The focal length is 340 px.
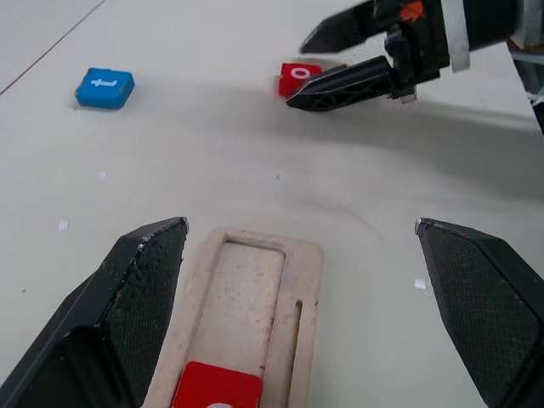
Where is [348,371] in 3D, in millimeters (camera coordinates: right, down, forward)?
(32, 71, 142)

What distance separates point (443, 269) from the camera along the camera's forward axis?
3.46 inches

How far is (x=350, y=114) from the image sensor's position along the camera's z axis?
24.1 centimetres

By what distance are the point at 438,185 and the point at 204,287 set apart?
15.3 centimetres

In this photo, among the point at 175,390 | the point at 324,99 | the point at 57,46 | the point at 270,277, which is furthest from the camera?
the point at 57,46

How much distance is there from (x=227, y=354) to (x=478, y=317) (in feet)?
0.33

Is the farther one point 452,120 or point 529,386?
point 452,120

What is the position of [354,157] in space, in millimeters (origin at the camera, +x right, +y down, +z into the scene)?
(53, -31, 217)

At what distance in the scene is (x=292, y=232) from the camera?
18.1cm

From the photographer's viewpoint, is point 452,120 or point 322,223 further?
point 452,120

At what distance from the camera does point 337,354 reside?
0.15m

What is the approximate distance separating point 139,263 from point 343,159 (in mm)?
168

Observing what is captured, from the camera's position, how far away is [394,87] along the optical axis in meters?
0.21

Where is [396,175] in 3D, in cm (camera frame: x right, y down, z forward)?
(7.8, -1.9, 21.0)

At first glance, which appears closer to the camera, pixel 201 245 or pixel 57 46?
pixel 201 245

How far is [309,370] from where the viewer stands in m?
0.14

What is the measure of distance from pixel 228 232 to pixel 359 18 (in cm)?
19.1

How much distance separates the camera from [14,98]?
0.759 feet

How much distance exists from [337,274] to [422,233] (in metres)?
0.07

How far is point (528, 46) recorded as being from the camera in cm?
17.8

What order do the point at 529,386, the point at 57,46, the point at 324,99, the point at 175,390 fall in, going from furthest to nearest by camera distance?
1. the point at 57,46
2. the point at 324,99
3. the point at 175,390
4. the point at 529,386

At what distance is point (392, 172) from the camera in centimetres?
21.1
